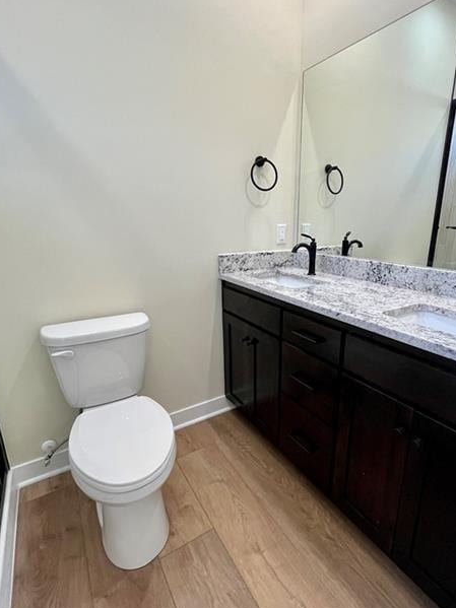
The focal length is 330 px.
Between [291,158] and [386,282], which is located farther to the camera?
[291,158]

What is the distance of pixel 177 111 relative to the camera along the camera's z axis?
1.59 metres

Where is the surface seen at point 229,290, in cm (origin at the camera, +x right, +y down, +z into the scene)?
(1, -8, 185)

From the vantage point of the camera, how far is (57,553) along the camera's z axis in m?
1.30

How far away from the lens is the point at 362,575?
45.0 inches

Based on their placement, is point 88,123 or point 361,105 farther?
point 361,105

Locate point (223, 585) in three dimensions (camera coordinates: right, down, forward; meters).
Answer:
(-0.01, 0.99, 1.15)

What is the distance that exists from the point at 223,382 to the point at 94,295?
0.94m

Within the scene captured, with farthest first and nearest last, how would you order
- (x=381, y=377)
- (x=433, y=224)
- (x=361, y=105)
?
(x=361, y=105) → (x=433, y=224) → (x=381, y=377)

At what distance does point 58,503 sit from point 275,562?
99 cm

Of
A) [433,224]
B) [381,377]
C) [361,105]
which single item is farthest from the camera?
[361,105]

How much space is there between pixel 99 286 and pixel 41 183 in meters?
0.48

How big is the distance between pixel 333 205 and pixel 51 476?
208 cm

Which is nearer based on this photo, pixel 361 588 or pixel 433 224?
pixel 361 588

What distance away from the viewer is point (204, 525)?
1371 mm

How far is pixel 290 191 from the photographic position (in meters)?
2.04

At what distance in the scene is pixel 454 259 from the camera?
4.34 feet

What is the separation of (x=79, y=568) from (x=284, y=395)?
1.02 meters

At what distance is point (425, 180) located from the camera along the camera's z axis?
1414 mm

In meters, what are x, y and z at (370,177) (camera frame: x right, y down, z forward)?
(0.77, -0.68, 1.70)

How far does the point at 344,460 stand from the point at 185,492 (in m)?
0.77

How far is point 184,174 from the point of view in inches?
65.8

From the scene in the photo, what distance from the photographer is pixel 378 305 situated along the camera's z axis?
1.24 m
